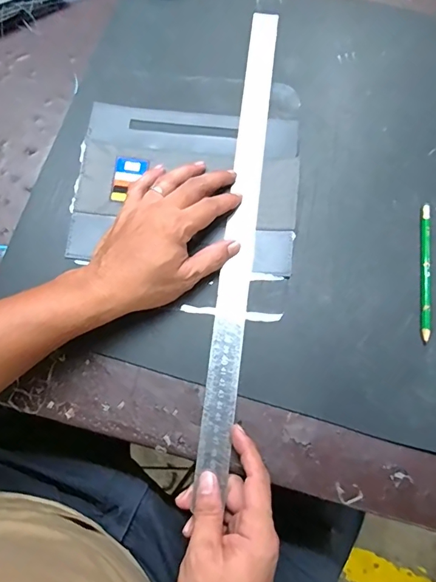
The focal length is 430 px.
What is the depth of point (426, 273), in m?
0.408
